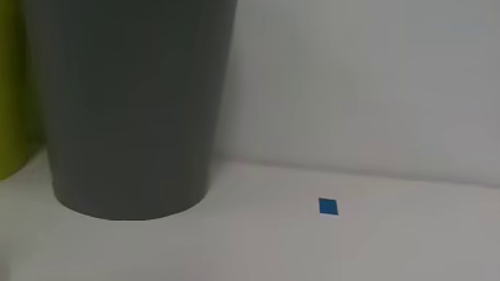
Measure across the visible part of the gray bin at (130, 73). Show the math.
True span ~ 16.0 cm
Opposite edges: (37, 76), (220, 91)
Apparent span = sqrt((220 - 37)**2 + (91 - 76)**2) = 184 px
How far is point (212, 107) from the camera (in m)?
0.45
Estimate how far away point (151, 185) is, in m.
0.44
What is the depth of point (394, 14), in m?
0.52
